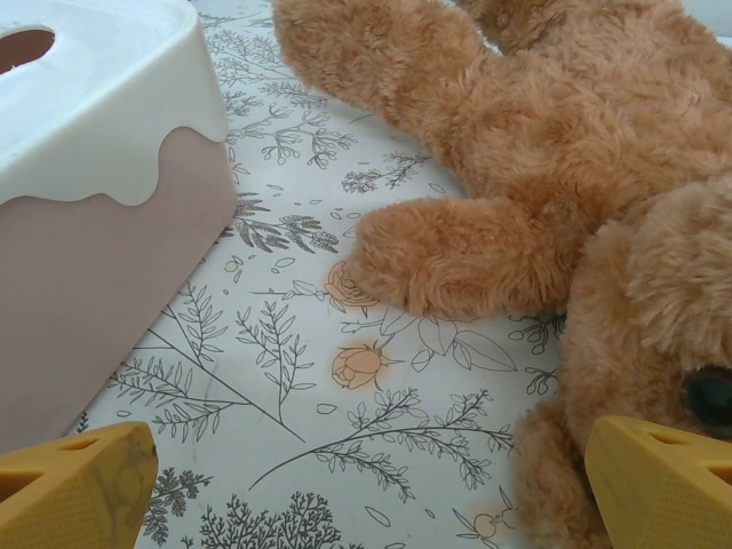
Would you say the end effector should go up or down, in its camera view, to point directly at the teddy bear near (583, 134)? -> up
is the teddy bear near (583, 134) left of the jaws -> nope
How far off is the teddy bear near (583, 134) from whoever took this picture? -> 0.152 metres
